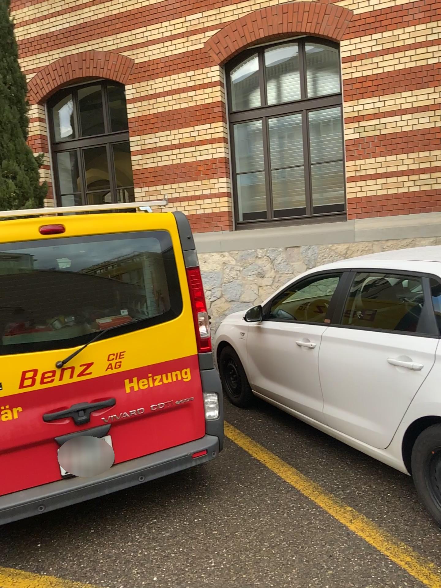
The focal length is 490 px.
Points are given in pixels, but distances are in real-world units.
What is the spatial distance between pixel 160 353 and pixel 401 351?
1.40 meters

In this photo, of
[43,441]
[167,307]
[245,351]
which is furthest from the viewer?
[245,351]

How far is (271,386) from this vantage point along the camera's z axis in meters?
4.18

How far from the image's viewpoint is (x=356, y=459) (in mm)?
3443

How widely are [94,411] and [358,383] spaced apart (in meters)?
1.62

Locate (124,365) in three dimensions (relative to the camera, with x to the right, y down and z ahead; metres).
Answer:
(-0.56, 0.46, 2.88)

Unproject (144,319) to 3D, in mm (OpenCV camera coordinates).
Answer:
(-446, 189, 2914)

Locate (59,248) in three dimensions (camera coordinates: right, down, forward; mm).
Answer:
(-894, -221, 2738)

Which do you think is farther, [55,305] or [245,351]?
[245,351]

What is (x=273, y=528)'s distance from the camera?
2734 mm

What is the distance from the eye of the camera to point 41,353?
269 cm

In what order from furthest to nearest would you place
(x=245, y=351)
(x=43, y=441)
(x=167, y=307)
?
(x=245, y=351), (x=167, y=307), (x=43, y=441)

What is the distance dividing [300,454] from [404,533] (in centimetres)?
109

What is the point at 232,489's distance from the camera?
321cm

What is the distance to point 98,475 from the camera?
2779 mm

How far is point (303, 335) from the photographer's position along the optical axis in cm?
362

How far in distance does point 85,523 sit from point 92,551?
0.92 ft

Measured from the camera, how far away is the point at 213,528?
9.16ft

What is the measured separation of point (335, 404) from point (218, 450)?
964 mm

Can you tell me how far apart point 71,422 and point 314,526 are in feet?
4.85

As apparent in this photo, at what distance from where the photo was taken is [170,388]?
300 centimetres

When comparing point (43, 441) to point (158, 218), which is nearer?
point (43, 441)
